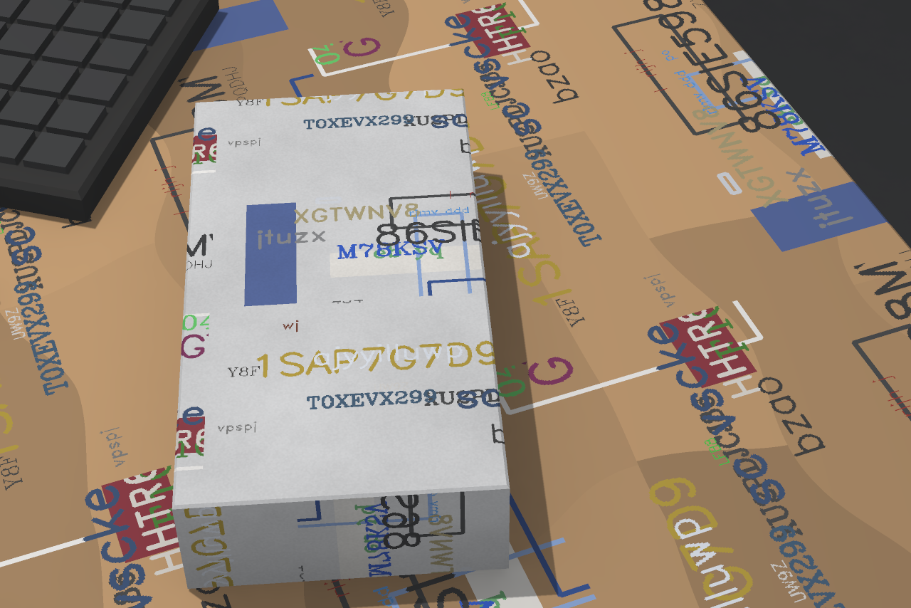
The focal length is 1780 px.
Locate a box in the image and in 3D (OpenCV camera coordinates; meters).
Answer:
[336,346], at (-0.035, 0.012, 0.523)

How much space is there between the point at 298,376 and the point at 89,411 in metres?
0.082

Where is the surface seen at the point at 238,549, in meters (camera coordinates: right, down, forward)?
(-0.060, 0.068, 0.495)

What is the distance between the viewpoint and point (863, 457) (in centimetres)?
53.8

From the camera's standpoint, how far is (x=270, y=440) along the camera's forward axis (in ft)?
1.631

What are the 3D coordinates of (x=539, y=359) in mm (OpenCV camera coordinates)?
(27, 18, 569)

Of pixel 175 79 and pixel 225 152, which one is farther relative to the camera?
pixel 175 79

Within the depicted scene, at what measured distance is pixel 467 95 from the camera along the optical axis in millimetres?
666

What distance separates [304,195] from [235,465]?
11.3 centimetres

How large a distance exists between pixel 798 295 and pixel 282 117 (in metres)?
0.182

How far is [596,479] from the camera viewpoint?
534mm

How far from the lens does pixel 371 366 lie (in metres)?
0.517

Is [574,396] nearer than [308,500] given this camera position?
No

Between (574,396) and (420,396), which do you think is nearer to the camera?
(420,396)

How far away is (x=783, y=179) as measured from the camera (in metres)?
0.630

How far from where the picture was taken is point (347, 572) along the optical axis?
50.6 cm

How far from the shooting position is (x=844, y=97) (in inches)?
78.70

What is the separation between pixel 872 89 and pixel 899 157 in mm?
120
